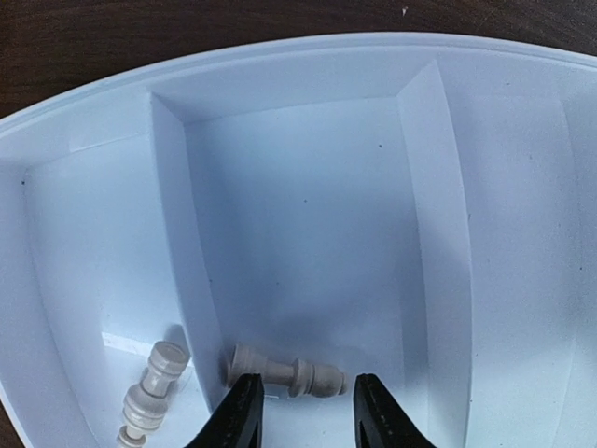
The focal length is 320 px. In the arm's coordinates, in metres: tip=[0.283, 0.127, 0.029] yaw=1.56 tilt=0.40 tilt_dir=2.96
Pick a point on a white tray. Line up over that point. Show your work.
White tray: at (359, 203)
Spot straight below the gripper: (306, 379)
Error right in the image ≈ 0.020 m
Error up in the image ≈ 0.060 m
Image right, in the arm's axes = (cos(yaw), sin(yaw)) = (cos(1.56), sin(1.56)) = (0.011, 1.000)
Image up, in the arm's axes = (-sin(yaw), cos(yaw)) = (-1.000, 0.011)
Move = error right × image right + error up × image up = 0.020 × (0.011, 1.000) + 0.060 × (-1.000, 0.011) = (-0.060, 0.021) m
Target = tip + move = (0.283, 0.127) + (-0.060, 0.021) = (0.223, 0.148) m
Distance to move = √((-0.060)² + 0.021²) = 0.064 m
Lined up to begin with (within 0.02 m)? 0.064 ≥ 0.02, so no
